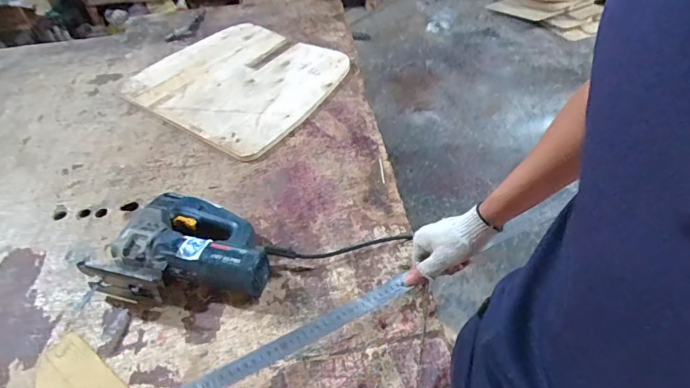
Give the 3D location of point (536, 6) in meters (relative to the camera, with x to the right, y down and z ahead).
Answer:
(0.967, -0.947, 2.234)

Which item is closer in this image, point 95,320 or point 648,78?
point 648,78

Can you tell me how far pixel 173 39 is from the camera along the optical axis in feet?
3.873

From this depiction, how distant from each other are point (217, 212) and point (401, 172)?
1.143 m

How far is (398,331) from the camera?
2.001ft

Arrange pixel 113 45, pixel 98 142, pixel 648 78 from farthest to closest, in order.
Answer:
1. pixel 113 45
2. pixel 98 142
3. pixel 648 78

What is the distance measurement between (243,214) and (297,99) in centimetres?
31.3

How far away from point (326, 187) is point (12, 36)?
2.380m

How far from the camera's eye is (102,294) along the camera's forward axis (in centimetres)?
67.1

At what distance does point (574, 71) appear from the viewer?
6.446 ft

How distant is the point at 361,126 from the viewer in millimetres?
901

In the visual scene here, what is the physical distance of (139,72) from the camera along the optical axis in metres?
1.076

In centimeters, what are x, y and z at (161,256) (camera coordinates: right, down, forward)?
(-26.8, 9.2, 64.2)

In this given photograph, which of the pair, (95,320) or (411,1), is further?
(411,1)

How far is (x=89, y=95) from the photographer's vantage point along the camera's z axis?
1065 millimetres

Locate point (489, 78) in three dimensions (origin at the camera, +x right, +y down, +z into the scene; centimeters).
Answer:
(67.2, -53.6, 205.6)

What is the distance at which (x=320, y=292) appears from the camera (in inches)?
25.94

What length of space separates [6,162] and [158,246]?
50.7 cm

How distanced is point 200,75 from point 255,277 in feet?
2.002

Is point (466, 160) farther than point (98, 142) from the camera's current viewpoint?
Yes

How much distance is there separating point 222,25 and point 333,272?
847 millimetres

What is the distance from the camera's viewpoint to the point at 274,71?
3.407 ft

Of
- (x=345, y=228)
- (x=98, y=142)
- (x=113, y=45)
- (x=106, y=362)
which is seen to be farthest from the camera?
(x=113, y=45)
